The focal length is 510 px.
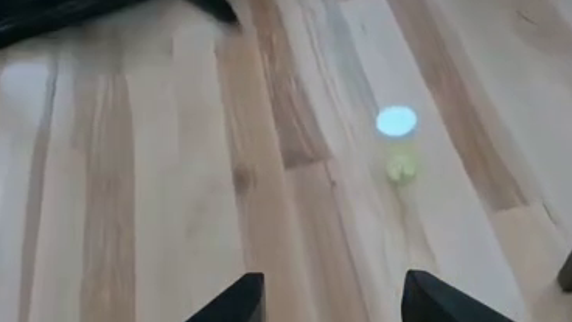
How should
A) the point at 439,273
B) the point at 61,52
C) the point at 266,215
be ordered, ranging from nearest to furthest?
the point at 439,273 < the point at 266,215 < the point at 61,52

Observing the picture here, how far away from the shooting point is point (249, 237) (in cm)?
38.1

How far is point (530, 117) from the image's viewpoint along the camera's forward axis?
1.273 feet

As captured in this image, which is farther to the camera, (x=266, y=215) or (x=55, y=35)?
(x=55, y=35)

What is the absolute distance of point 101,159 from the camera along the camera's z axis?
466mm

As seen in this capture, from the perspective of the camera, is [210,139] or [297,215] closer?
[297,215]

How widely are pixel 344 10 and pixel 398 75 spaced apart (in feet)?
0.355

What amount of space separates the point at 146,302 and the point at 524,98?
0.330 metres

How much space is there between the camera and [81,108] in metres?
0.516

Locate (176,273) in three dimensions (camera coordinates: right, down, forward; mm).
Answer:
(-83, 85, 376)

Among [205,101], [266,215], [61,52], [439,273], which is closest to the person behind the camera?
[439,273]

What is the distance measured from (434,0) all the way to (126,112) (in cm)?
31.2

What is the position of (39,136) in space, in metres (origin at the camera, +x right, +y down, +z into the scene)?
(-0.245, -0.024, 0.506)

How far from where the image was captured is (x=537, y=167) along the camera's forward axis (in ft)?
1.186

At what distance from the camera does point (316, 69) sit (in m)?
0.472

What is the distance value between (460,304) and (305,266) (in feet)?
0.906

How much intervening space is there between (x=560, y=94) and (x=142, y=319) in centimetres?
36.1

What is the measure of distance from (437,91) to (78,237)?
1.061ft

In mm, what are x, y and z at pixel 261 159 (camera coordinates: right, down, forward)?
(-20, 0, 423)

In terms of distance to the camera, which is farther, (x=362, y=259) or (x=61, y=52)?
(x=61, y=52)

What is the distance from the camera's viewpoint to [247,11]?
21.50 inches

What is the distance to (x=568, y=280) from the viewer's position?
292mm

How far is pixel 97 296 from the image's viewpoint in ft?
1.247
